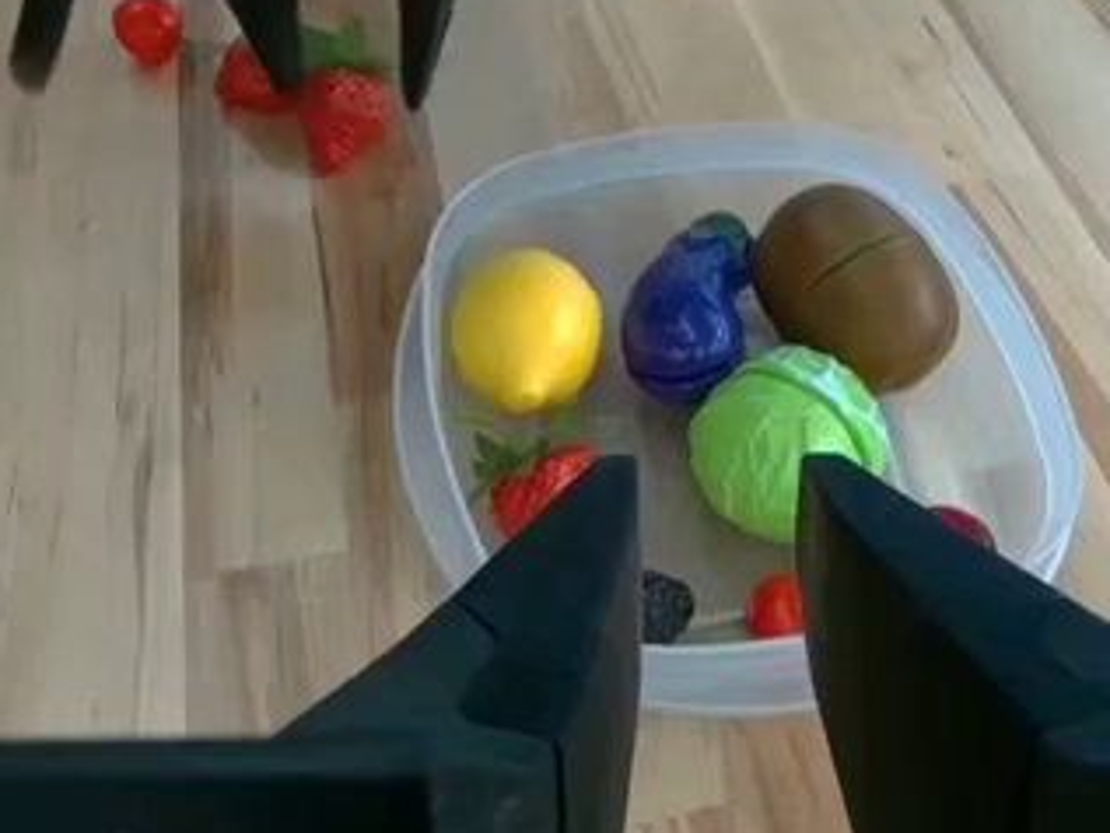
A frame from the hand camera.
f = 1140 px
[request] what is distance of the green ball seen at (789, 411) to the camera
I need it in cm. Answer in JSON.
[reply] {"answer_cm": 29.5}
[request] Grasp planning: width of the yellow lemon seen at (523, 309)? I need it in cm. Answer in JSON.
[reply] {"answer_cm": 4.2}
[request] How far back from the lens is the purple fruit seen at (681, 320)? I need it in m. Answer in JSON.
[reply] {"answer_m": 0.317}
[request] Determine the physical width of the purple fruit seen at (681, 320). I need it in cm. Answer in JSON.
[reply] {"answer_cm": 3.1}
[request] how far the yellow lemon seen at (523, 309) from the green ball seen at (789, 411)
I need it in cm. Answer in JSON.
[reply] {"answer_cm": 7.7}
